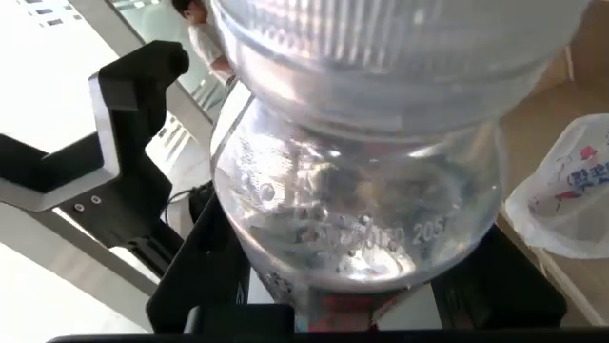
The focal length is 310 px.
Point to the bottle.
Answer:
[381,219]

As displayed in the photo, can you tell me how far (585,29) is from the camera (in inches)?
28.10

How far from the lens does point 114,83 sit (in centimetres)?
20.0

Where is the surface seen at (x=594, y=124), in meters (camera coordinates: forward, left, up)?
(0.555, -0.523, 0.083)

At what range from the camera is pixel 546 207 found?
1.962 ft

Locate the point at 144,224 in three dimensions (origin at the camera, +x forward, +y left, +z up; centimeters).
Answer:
(29.3, 15.2, -5.1)

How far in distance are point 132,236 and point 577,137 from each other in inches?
29.15

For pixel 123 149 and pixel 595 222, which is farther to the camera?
pixel 595 222

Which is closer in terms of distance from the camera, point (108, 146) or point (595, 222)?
point (108, 146)

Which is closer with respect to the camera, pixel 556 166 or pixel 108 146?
pixel 108 146

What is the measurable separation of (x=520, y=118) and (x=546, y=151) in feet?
0.498

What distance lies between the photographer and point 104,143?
23.3cm

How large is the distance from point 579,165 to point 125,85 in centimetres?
73.8

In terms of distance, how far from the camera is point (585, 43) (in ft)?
2.418

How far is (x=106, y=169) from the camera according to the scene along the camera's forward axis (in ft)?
0.818

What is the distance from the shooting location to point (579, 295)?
49.1cm

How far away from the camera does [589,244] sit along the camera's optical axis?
52.6 centimetres

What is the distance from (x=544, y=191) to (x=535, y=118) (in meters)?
0.304
